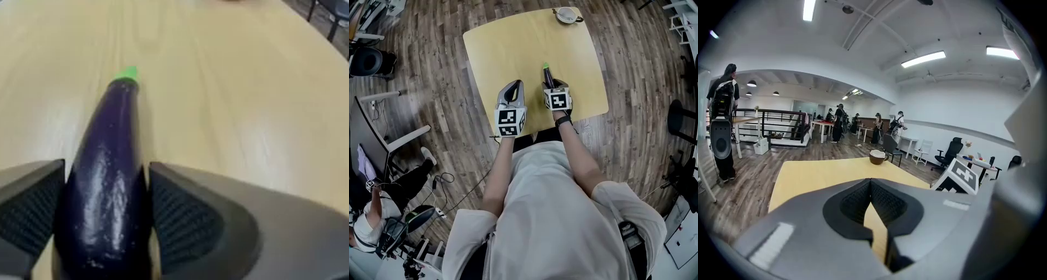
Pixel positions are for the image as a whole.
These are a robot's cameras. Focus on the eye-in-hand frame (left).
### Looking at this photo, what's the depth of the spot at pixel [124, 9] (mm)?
236mm

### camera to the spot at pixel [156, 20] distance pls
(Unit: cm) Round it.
22cm

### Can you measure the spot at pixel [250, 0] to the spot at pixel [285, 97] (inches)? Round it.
9in

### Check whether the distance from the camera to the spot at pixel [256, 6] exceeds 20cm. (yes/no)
yes

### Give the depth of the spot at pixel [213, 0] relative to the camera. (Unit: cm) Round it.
27cm

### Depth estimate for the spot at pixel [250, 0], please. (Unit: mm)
288mm

